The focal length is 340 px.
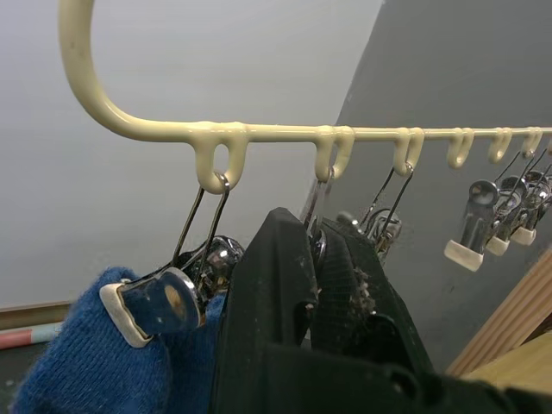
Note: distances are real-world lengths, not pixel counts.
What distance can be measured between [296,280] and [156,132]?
0.047 metres

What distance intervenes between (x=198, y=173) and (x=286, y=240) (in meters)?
0.032

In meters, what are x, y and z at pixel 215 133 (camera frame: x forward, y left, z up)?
(0.085, 0.015, 0.018)

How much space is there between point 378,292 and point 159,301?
6.2cm

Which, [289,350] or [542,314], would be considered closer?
[289,350]

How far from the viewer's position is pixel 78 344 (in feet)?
0.296

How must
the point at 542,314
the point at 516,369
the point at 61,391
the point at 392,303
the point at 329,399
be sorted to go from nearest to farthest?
the point at 329,399
the point at 392,303
the point at 61,391
the point at 516,369
the point at 542,314

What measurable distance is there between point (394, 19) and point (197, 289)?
0.941m

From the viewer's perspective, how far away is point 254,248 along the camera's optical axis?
0.075 m

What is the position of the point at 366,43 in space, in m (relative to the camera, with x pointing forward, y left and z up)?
(0.969, -0.261, 0.468)

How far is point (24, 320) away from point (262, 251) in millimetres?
993

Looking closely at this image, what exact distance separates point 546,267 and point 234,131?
0.551 meters

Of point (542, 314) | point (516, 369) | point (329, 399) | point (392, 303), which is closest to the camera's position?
point (329, 399)

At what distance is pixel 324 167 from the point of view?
3.98 inches

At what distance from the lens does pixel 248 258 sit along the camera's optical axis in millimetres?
73

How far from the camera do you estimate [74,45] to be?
0.068m

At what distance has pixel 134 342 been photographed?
0.309 feet

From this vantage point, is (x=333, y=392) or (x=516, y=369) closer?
(x=333, y=392)

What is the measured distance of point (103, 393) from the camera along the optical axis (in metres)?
0.098

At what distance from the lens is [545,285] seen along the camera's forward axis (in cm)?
45.3

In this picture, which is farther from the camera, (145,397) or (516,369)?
(516,369)

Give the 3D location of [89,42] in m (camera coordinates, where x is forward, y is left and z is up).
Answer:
(0.070, 0.039, 0.034)

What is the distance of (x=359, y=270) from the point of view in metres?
0.072
